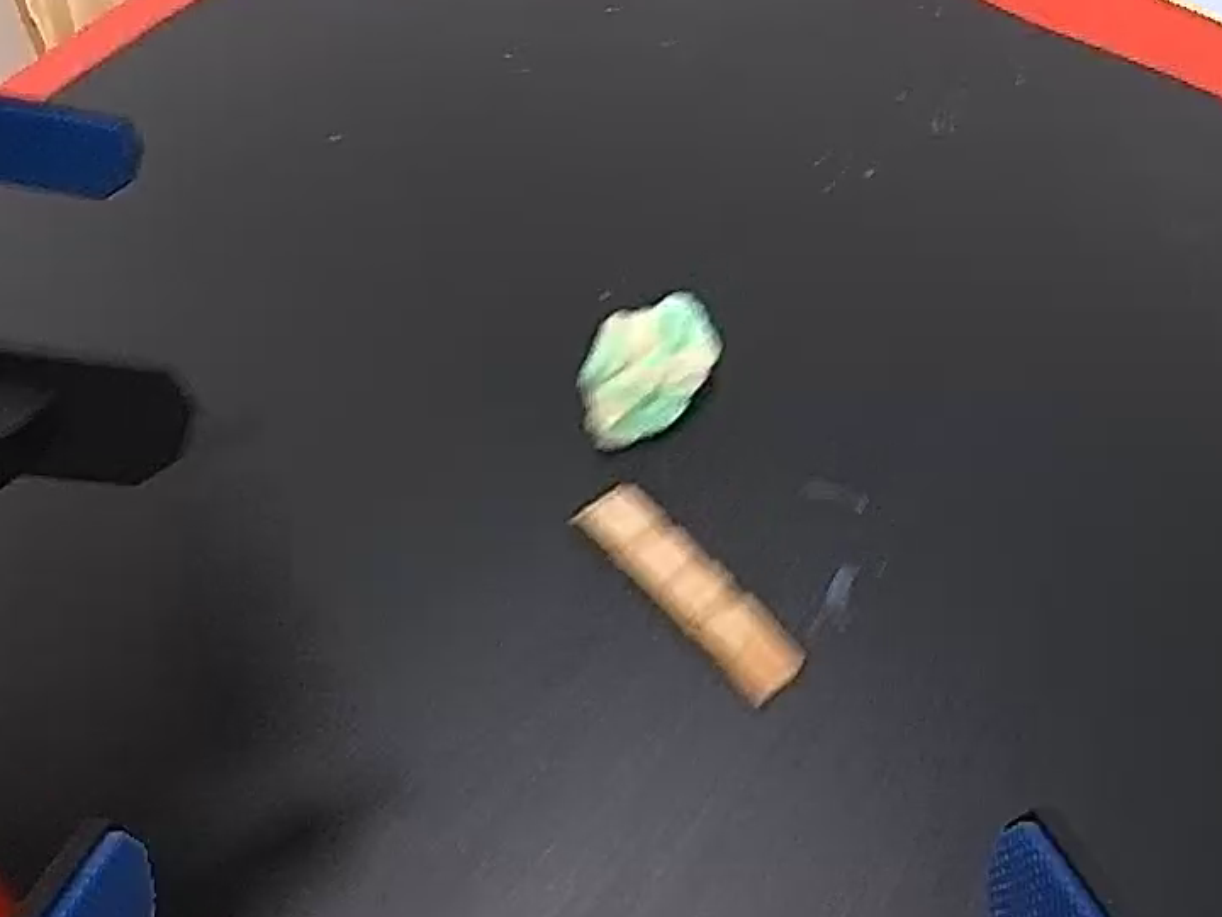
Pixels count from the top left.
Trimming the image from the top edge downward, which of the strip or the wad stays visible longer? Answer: the strip
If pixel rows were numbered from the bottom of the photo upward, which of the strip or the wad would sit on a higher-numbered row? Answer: the wad
